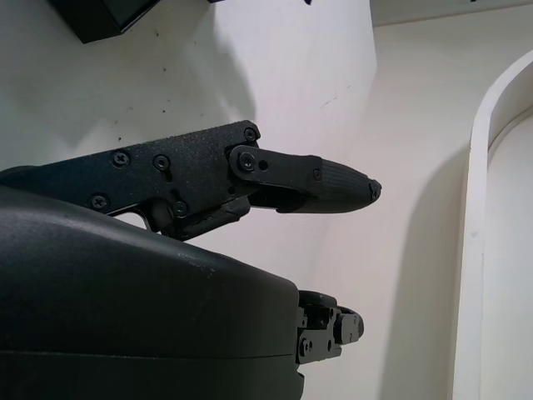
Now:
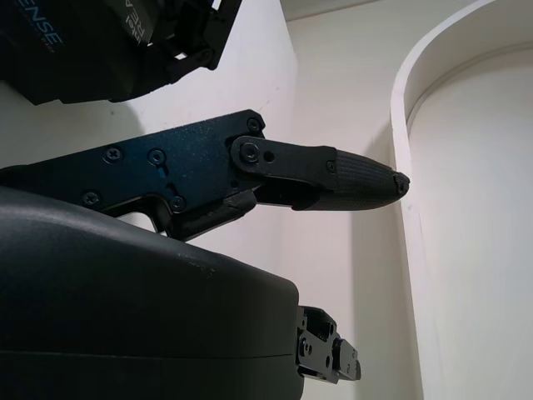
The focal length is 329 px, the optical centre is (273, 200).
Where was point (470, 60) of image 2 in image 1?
out of view
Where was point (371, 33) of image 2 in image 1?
[467, 45]
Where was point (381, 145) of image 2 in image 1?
[457, 164]
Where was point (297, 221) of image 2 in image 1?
[349, 230]
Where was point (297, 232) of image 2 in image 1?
[347, 241]
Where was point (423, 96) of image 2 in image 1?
[516, 118]
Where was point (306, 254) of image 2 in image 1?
[352, 265]
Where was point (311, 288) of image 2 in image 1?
[350, 302]
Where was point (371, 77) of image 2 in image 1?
[457, 92]
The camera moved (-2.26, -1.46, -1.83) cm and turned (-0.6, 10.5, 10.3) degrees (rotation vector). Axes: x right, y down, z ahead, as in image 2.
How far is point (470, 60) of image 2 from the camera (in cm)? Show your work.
Same point in image 1: out of view, so can't triangulate
Estimated depth: about 99.5 cm
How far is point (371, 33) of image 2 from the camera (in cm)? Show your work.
Same point in image 1: (467, 45)
Lens distortion: small
With the camera's turn undone = (467, 45) rotated by (0.6, -10.5, -10.3) degrees = (366, 28)
Disparity in x = 366 - 371 = -5 px, too small to triangulate
Estimated depth: about 138.1 cm
